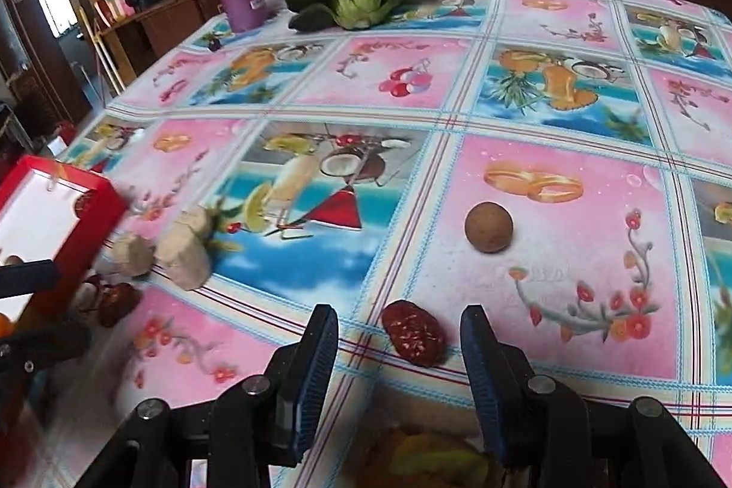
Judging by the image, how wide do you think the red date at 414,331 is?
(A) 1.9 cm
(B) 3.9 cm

A

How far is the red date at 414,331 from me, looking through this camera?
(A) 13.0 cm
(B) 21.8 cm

A

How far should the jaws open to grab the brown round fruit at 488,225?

2.1 cm

